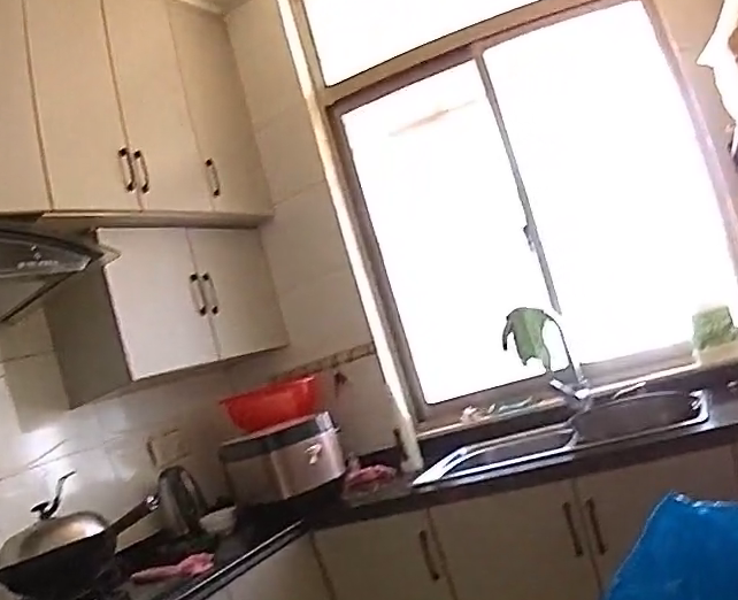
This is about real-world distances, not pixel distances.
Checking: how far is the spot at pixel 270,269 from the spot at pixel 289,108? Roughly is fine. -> 0.6 meters
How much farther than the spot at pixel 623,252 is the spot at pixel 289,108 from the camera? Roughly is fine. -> 0.4 meters
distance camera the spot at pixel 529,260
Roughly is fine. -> 2.2 meters
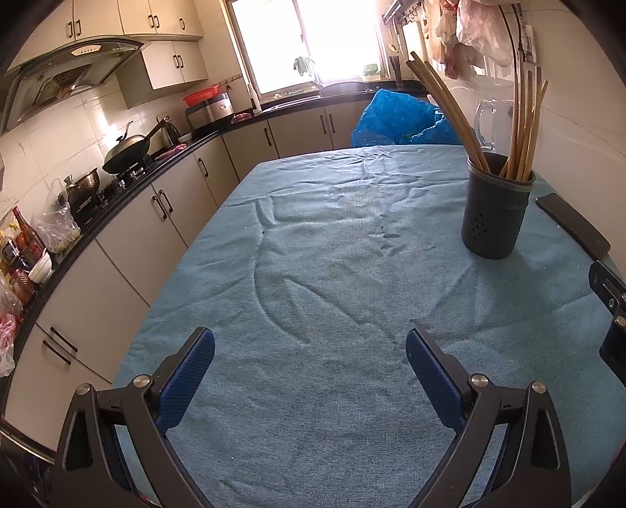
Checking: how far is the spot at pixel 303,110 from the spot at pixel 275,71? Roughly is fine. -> 0.8 meters
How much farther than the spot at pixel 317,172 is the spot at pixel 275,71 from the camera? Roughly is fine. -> 1.1 meters
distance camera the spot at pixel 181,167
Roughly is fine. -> 1.1 meters
